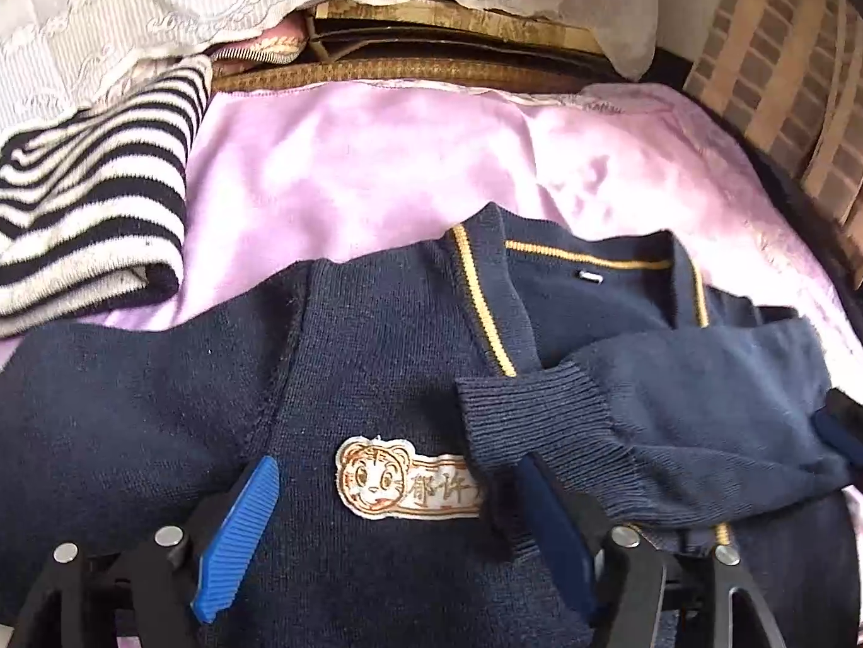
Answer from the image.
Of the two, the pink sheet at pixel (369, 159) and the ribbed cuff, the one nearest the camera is the ribbed cuff.
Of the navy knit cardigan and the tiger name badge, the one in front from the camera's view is the tiger name badge.
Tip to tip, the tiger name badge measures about 0.042 m.
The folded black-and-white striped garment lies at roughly 0.136 m from the camera.
